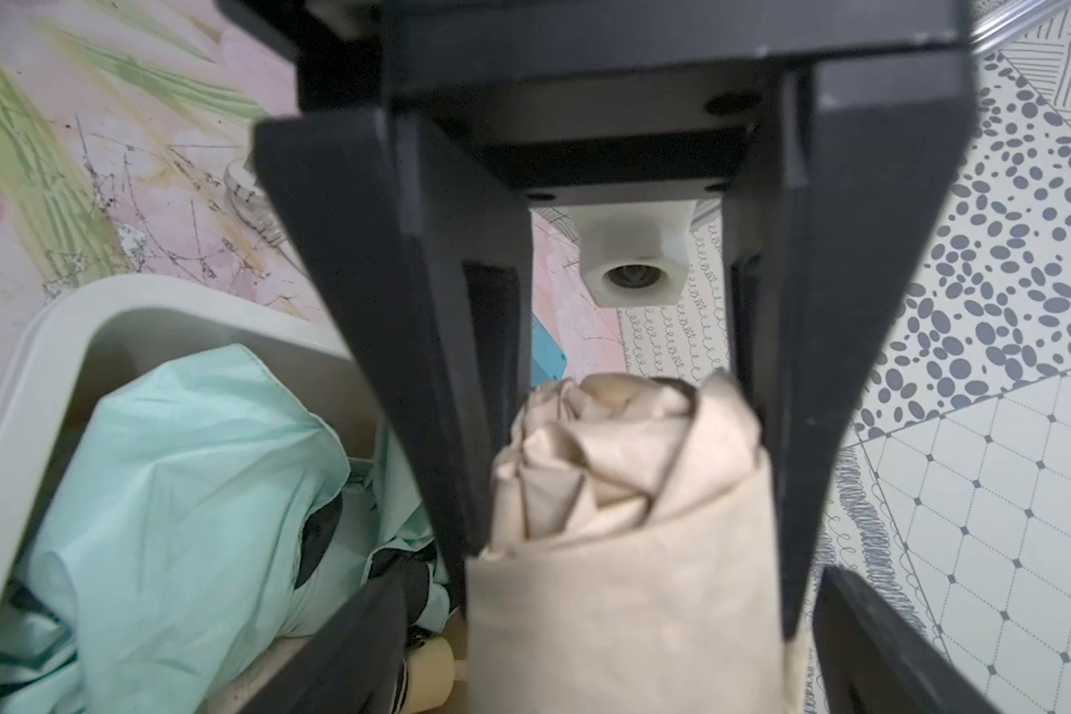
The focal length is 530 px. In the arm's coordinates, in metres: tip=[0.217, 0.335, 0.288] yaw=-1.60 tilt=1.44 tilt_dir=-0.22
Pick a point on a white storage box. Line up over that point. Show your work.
White storage box: at (128, 324)
Spot straight below the gripper: (608, 603)
Gap right in the picture ≈ -0.074 m
Gap up in the picture ≈ 0.084 m
Picture right, in the arm's axes = (cos(yaw), sin(yaw)) = (cos(-1.60), sin(-1.60)) = (-0.029, -1.000)
Picture up, in the arm's axes = (-sin(yaw), cos(yaw)) = (1.000, -0.029)
Move = gap right × picture right + gap up × picture up = -0.074 × (-0.029, -1.000) + 0.084 × (1.000, -0.029) = (0.086, 0.072) m
Target = tip + move = (0.217, 0.335) + (0.086, 0.072) = (0.303, 0.407) m
Length of the move = √(0.086² + 0.072²) = 0.112 m
Already lined up (within 0.02 m)? 0.112 ≥ 0.02, so no
